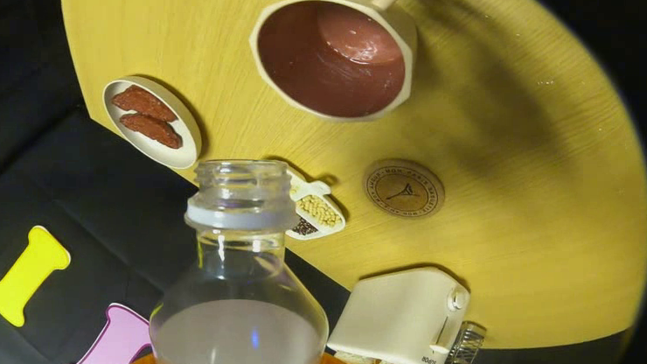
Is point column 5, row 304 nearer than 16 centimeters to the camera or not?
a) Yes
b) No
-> b)
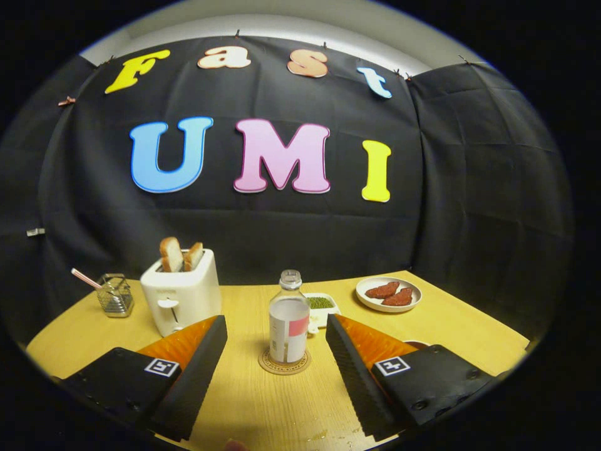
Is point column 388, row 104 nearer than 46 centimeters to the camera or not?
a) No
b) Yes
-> a)
